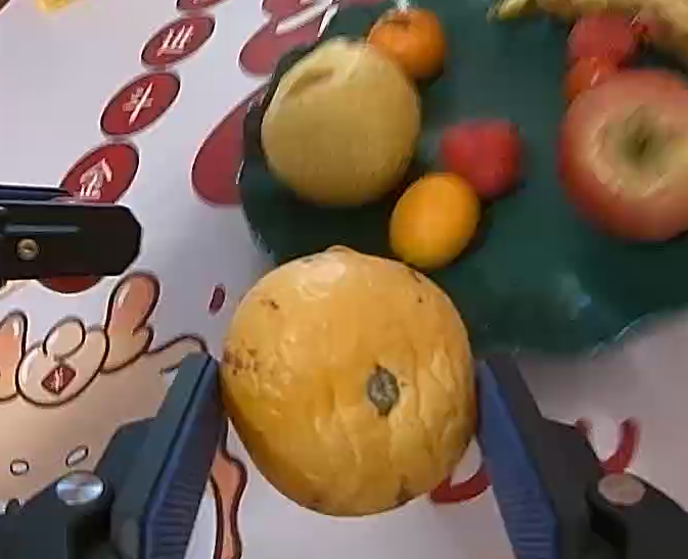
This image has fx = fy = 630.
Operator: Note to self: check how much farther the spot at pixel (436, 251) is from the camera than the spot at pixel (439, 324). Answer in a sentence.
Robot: The front-to-back separation from the spot at pixel (439, 324) back to the spot at pixel (436, 251) is 110 mm.
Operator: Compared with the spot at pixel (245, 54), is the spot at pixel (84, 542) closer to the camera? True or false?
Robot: true
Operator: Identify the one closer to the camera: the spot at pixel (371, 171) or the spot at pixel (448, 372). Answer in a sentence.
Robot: Of the spot at pixel (371, 171) and the spot at pixel (448, 372), the camera is closer to the spot at pixel (448, 372).
